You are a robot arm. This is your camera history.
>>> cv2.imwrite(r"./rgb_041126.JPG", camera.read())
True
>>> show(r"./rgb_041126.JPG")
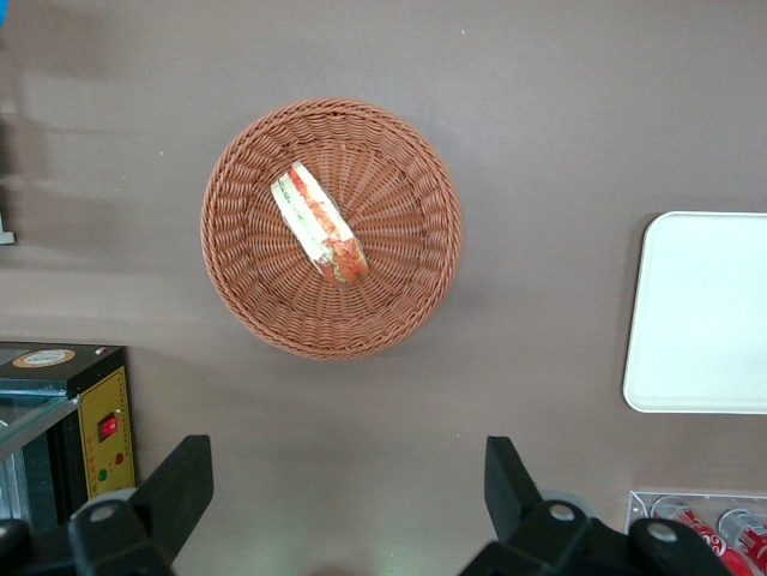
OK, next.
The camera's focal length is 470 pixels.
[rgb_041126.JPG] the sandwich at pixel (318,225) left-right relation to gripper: Left.
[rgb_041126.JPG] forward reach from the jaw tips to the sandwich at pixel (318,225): 32 cm.
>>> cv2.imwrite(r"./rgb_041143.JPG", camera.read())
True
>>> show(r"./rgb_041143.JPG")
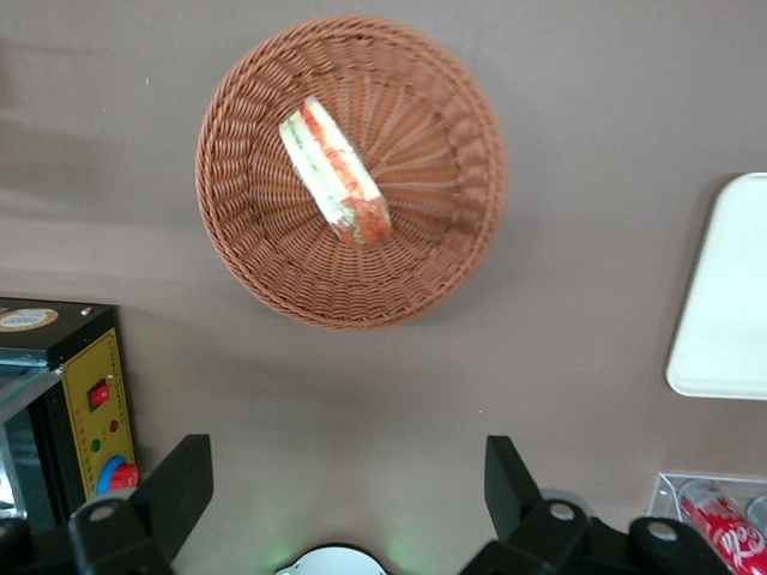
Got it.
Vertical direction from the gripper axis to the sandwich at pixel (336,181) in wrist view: Up.
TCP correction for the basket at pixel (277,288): 10 cm left and 0 cm up.
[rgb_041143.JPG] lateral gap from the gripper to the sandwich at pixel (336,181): 3 cm left.
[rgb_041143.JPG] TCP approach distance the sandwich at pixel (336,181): 24 cm.
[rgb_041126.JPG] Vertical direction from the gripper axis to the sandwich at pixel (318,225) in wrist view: Up.
